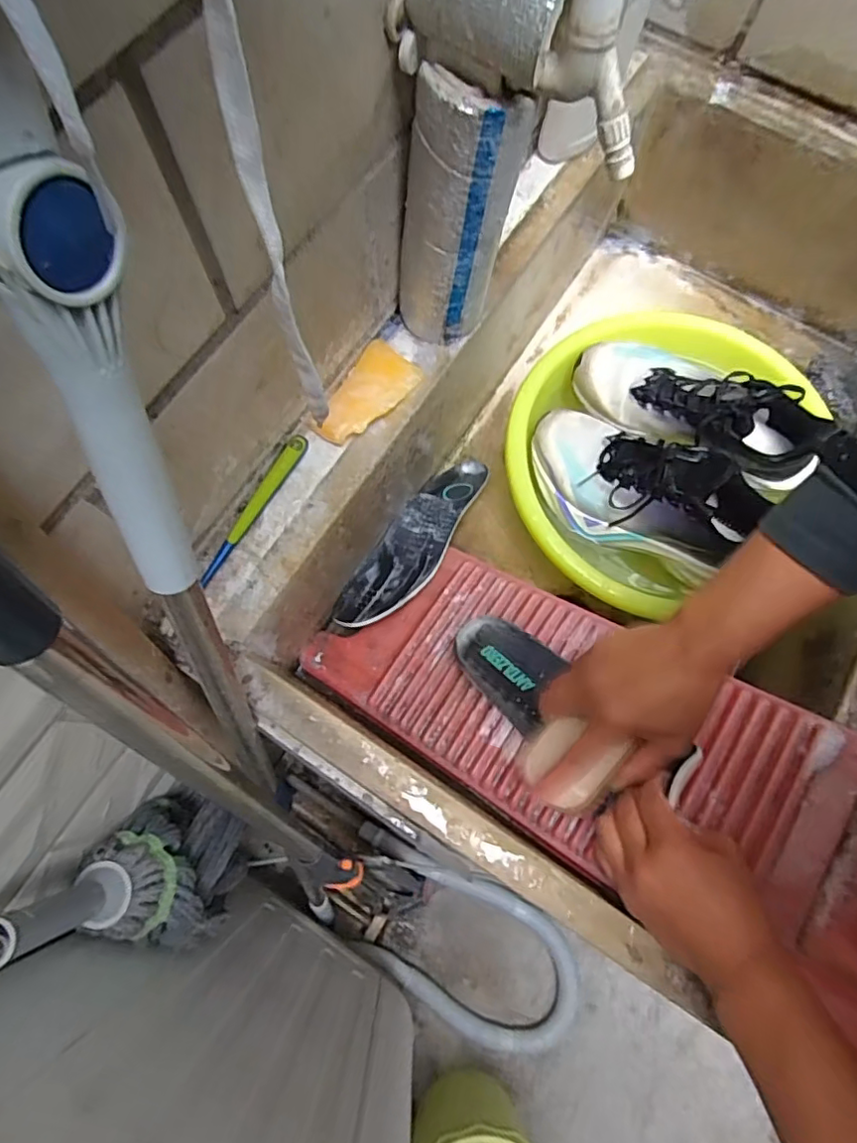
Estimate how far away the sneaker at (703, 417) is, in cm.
59.6
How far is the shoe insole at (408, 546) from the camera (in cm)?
63.0
